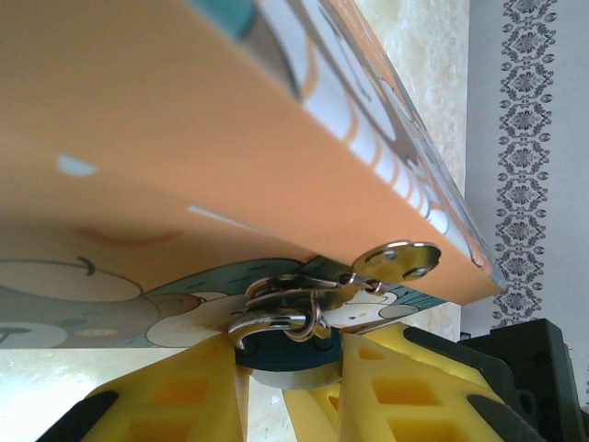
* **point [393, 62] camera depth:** 34.0 centimeters.
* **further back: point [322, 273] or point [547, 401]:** Point [547, 401].
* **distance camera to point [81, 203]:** 3.9 centimeters.
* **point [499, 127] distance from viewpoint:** 59.6 centimeters.
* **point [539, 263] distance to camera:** 57.7 centimeters.
